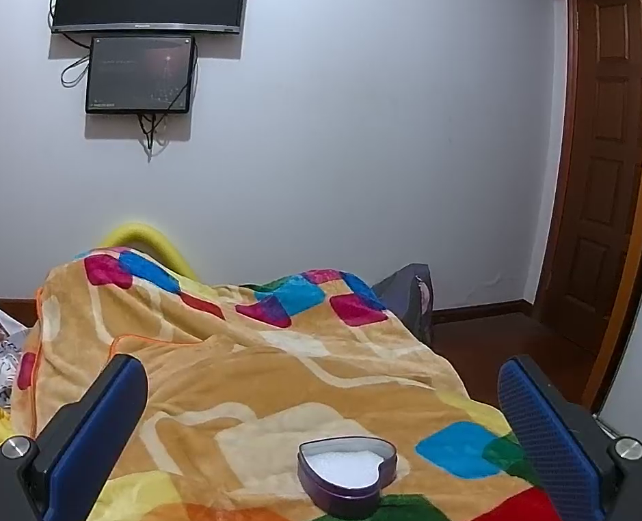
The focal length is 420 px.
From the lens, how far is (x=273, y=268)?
176.7cm

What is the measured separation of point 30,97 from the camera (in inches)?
48.66

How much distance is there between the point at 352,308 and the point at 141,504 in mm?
716

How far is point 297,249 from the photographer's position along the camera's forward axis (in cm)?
177.5

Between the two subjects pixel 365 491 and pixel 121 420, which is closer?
pixel 121 420

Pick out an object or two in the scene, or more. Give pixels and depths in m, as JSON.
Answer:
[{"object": "open purple heart-shaped tin", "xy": [347, 476], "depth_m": 0.363}, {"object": "patterned blanket", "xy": [253, 380], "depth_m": 0.532}]

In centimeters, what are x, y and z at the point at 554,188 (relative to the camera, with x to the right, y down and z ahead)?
(130.6, -39.1, 206.6)

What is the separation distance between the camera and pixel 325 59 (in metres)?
1.56

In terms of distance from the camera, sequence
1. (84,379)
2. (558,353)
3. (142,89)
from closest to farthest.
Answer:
(84,379) < (142,89) < (558,353)

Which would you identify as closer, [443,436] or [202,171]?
[443,436]

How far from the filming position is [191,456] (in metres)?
0.40

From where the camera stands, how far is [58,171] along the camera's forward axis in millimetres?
1364

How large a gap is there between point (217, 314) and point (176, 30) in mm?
1083

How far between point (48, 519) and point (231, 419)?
1.468 ft

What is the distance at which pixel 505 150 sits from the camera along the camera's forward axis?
6.471 feet

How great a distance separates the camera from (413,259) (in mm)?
1979

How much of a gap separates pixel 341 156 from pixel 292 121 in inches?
10.07

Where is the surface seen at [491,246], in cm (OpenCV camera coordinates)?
(91.6, -6.7, 212.9)
